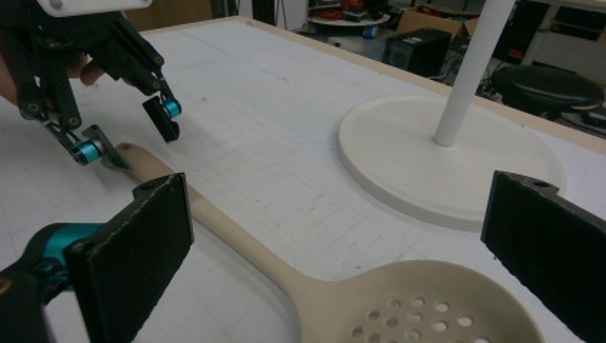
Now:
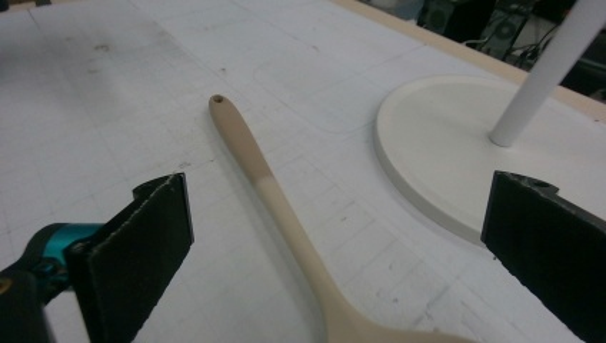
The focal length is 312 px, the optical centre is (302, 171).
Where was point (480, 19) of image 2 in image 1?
[437, 58]
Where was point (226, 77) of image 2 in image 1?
[207, 105]
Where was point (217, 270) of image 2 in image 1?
[203, 254]
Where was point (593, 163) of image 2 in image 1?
[517, 155]
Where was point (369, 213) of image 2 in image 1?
[334, 203]
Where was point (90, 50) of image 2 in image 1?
[81, 87]
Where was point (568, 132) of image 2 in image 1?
[497, 133]
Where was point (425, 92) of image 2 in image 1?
[379, 108]
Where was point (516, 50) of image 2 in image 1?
hidden
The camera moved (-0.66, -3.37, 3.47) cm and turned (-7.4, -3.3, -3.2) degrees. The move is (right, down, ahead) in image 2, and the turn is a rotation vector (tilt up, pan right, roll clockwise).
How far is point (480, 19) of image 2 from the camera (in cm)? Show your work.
Match in image 1: (437, 58)
Lens distortion: small
With the camera's turn undone = (437, 58) rotated by (7.4, 3.3, 3.2) degrees = (475, 15)
Shift in x = 475 - 480 = -5 px, too small to triangulate
Estimated depth ~ 147.6 cm
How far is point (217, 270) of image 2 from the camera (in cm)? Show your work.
Match in image 1: (203, 254)
Lens distortion: small
With the camera's turn undone = (203, 254) rotated by (7.4, 3.3, 3.2) degrees = (221, 206)
Shift in y = 206 - 270 = -64 px
Pixels from centre = 206 - 171 = 35 px
Depth = (focal length * move down - pixels from centre * move ahead) / shift = (312 * (-3.37) - 35 * 3.47) / (-64) = (-1051.44 - 121.45) / (-64) = -1172.89 / (-64) = 18.3 cm
